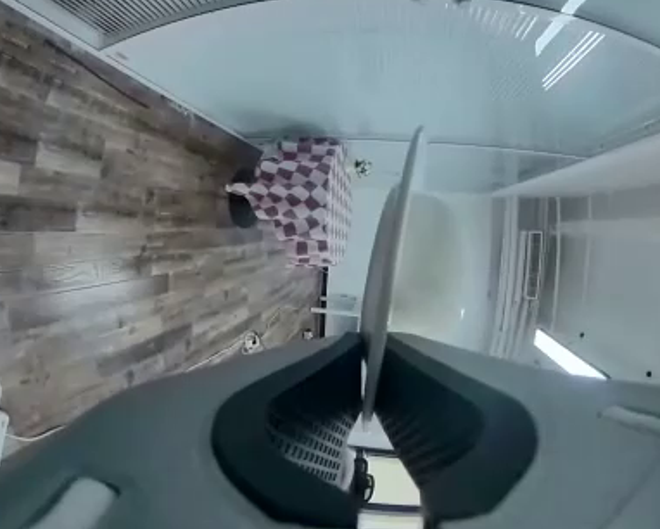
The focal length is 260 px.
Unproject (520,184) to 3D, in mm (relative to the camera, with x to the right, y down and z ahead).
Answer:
(2057, -804, 2269)

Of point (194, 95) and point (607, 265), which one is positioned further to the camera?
point (607, 265)

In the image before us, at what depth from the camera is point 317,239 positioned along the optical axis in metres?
1.44

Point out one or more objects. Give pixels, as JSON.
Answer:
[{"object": "plate", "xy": [387, 263]}]

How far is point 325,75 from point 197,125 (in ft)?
2.83

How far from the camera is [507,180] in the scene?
2.25 meters

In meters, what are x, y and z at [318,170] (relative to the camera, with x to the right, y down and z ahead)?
(-0.070, -0.503, 1.351)

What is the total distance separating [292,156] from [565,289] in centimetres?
373.5

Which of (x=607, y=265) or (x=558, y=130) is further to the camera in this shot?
(x=607, y=265)

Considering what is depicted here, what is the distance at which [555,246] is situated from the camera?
2886 millimetres

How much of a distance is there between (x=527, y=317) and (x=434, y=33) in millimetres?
4066

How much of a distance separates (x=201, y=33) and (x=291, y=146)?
2.935ft

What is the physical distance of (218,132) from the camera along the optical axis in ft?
4.75

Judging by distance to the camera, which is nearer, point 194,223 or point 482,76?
point 482,76

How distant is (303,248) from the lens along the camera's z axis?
4.959ft

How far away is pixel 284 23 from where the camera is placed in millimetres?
540

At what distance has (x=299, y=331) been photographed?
3.48m

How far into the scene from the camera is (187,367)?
1486mm
